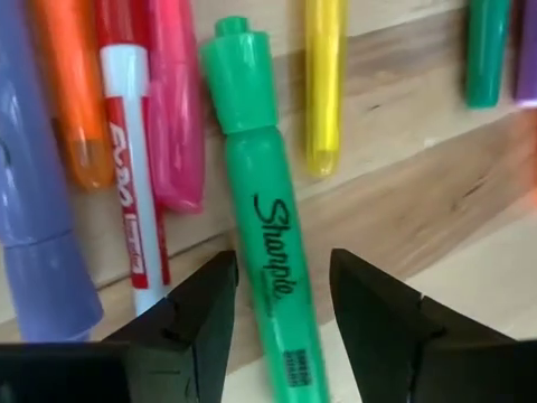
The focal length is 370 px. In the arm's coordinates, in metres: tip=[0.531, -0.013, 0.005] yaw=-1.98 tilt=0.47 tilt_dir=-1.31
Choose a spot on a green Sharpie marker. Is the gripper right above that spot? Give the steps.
Green Sharpie marker: pixel (262, 234)
Going straight down, the gripper lands at: (287, 265)
Offset right in the image ≈ -0.012 m
Offset up in the image ≈ 0.011 m
Image right, in the arm's axes = (cos(yaw), sin(yaw)) = (cos(-1.98), sin(-1.98)) = (-0.398, -0.917)
Image up, in the arm's axes = (-sin(yaw), cos(yaw)) = (0.917, -0.398)
Move = offset right * image right + offset up * image up = -0.012 * (-0.398, -0.917) + 0.011 * (0.917, -0.398) = (0.015, 0.007) m
New position = tip + move = (0.531, -0.013) + (0.015, 0.007) = (0.546, -0.006) m
Distance to move = sqrt(0.015^2 + 0.007^2) = 0.017 m
Lined up (within 0.02 m)? 0.017 < 0.02, so yes
